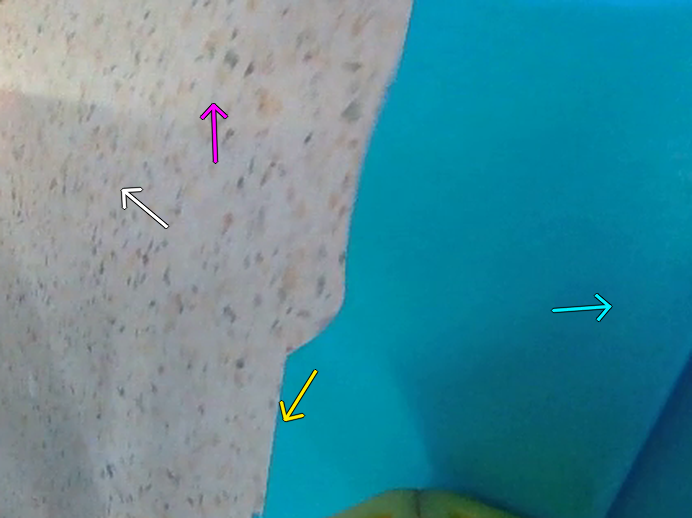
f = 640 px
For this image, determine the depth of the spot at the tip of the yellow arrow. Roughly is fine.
0.12 m
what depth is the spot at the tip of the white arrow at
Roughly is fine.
0.18 m
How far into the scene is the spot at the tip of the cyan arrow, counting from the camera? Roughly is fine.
0.07 m
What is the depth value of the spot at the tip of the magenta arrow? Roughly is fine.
0.14 m
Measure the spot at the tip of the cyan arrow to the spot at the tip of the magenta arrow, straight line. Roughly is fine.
0.10 m
